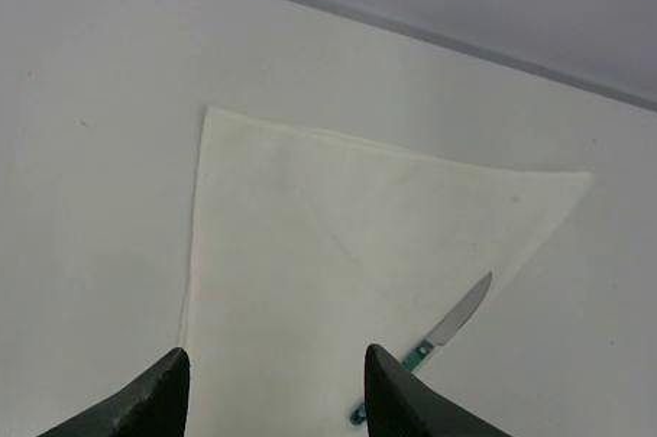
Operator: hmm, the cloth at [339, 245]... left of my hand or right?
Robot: right
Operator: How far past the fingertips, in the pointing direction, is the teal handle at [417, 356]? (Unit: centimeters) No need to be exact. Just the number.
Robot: 22
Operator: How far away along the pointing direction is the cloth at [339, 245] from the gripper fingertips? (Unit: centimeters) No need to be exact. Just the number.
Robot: 31
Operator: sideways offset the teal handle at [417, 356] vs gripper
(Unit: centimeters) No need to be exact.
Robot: right by 14
